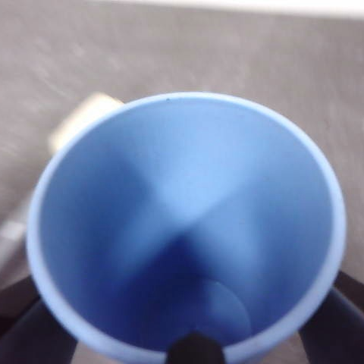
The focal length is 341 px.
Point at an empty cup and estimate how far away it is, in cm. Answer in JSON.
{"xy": [184, 220], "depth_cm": 13.8}
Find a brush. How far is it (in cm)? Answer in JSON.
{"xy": [75, 120], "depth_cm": 32.8}
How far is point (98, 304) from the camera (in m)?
0.103
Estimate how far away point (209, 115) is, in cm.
10.7
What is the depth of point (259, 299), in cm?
13.1
